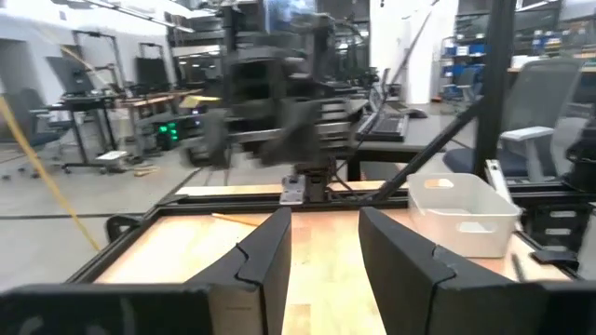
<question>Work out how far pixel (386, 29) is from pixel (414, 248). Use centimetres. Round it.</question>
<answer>About 526 cm</answer>
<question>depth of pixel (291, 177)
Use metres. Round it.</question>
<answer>About 0.79 m</answer>
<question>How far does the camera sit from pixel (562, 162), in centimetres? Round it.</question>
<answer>About 156 cm</answer>
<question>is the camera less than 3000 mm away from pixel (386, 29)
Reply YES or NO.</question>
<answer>NO</answer>
